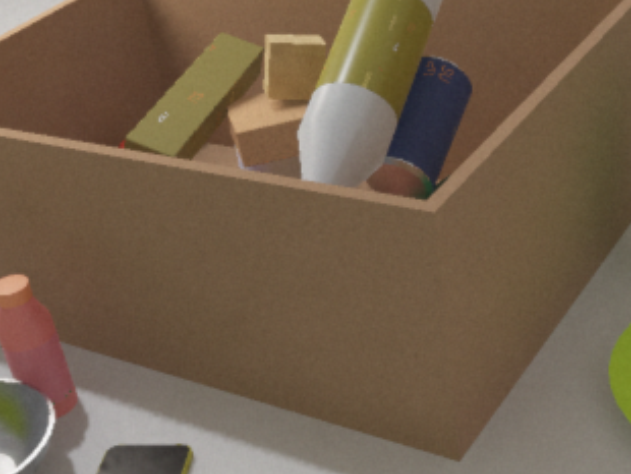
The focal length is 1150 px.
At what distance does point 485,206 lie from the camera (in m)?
0.825

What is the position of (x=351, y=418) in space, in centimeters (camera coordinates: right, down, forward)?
(2.8, 14.5, 91.2)

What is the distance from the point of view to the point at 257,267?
88.0 cm

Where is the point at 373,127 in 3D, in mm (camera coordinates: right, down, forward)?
(47, -89, 943)

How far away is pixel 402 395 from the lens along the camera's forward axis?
0.865 meters

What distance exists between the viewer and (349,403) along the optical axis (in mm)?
904

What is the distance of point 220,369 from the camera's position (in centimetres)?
97.3

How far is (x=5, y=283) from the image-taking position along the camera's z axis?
3.102 ft

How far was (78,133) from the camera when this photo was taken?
51.10 inches

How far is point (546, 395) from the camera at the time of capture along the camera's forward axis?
92.0cm

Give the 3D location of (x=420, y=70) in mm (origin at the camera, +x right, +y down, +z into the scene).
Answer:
(93, -148, 1033)

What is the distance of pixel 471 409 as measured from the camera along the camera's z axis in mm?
869
